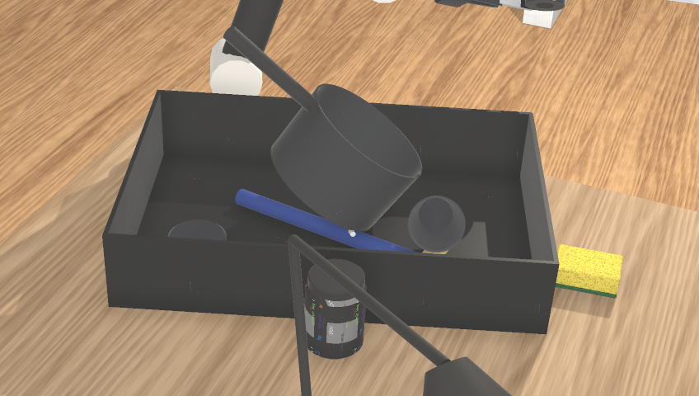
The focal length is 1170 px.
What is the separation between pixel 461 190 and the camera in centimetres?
187.4

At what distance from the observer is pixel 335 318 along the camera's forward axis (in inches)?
58.41

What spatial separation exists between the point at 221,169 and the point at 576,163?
2.067 meters

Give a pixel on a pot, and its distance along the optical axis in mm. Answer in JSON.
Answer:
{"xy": [330, 156], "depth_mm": 1642}

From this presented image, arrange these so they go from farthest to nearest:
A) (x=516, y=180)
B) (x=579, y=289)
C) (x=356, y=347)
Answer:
(x=516, y=180), (x=579, y=289), (x=356, y=347)

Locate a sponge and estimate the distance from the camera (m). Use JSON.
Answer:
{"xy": [588, 271], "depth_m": 1.657}

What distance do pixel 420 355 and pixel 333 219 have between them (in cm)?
25.3

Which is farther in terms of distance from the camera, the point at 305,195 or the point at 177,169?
the point at 177,169

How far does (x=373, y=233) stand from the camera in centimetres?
176.5

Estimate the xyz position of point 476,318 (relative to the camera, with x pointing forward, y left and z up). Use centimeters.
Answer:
(158.2, -17.1, -16.4)

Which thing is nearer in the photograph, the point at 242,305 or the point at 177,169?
the point at 242,305

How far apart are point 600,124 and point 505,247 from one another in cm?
231.3

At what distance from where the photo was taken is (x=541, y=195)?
166.8 cm

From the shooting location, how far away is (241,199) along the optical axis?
1.792 meters

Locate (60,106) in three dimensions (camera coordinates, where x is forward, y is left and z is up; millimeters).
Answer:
(3889, 963, 303)

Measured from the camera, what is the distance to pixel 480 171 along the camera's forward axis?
191.5 centimetres

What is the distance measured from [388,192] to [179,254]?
32.3 centimetres

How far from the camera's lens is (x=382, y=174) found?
164.8 centimetres

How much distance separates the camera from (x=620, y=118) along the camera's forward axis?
3.994m
